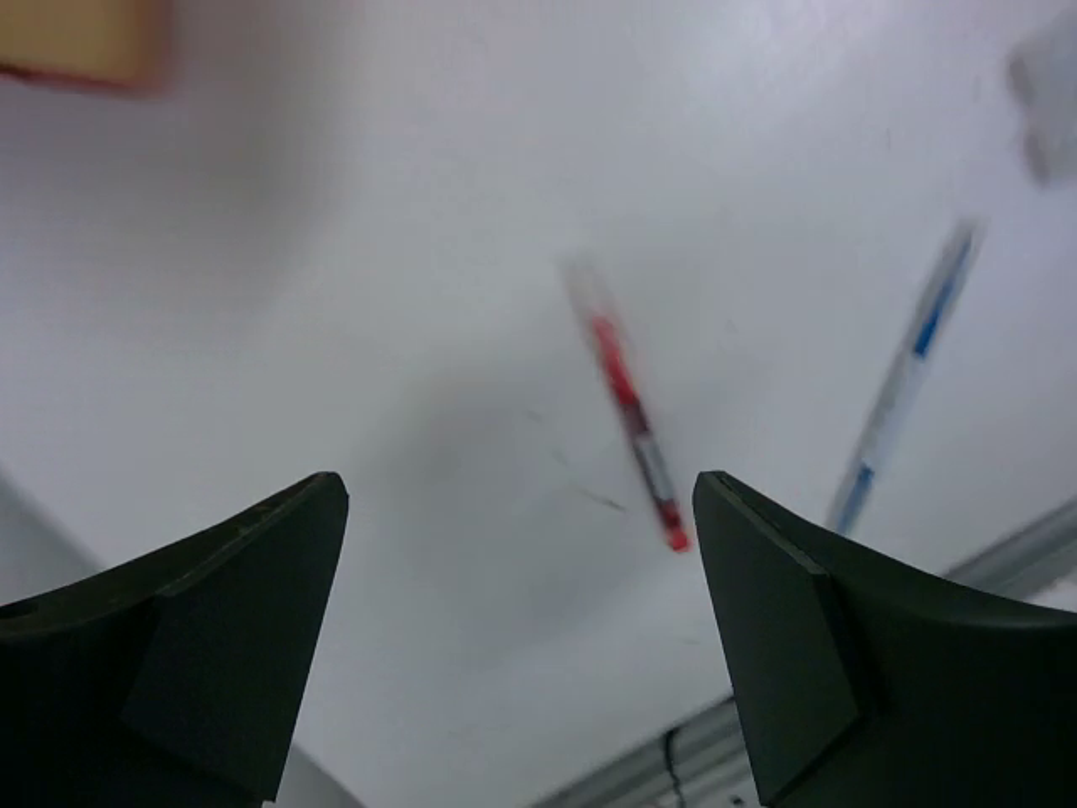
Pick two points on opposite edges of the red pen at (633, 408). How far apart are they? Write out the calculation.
True span: about 13.4 cm
Endpoints: (578, 267), (687, 547)
Span in the image = sqrt((687 - 578)^2 + (547 - 267)^2) = 300 px
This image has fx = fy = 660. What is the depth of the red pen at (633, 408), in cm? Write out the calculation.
Distance = focal length * true span / span in the image = 660 * 13.4 / 300 = 29.5 cm
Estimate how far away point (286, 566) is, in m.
0.117
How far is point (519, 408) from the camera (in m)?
0.293
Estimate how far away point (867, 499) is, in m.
0.275
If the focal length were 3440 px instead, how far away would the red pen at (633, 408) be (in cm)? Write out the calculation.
Distance = focal length * true span / span in the image = 3440 * 13.4 / 300 = 153.7 cm
